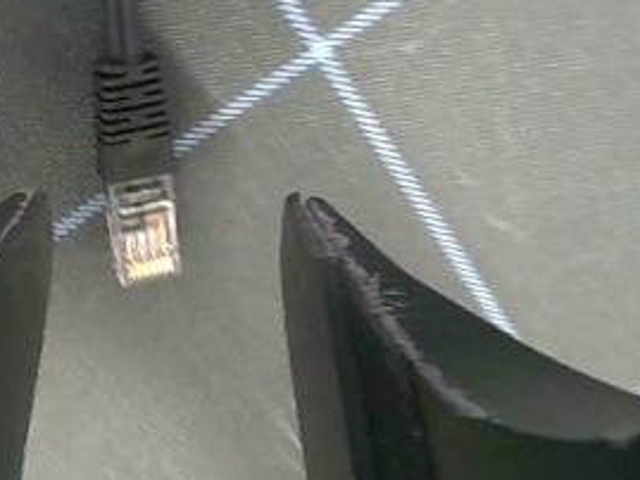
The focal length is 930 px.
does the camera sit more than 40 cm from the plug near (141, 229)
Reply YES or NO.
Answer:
NO
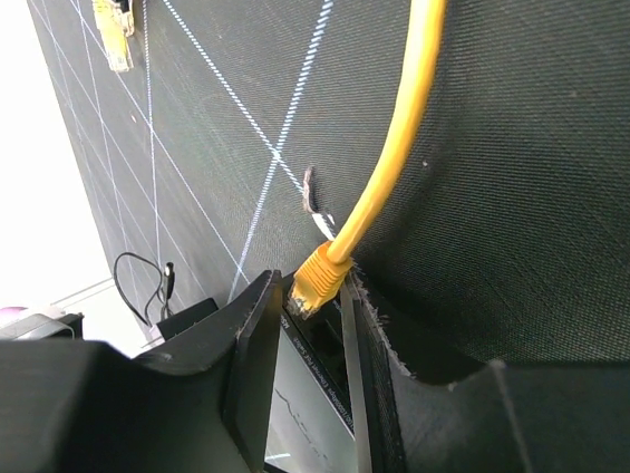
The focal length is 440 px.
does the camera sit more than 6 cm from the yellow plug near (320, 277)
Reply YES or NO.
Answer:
YES
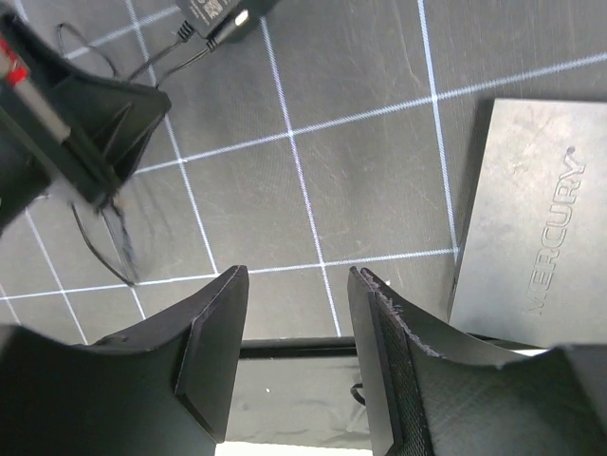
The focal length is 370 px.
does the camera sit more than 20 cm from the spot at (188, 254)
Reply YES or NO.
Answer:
YES
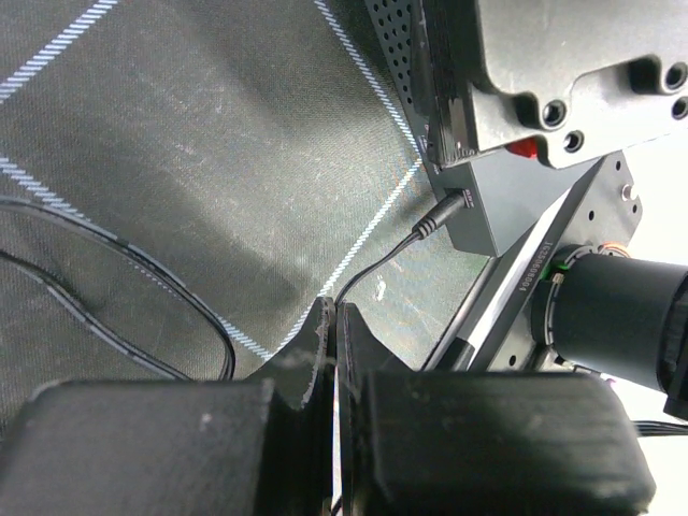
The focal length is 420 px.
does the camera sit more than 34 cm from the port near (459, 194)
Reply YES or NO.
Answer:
NO
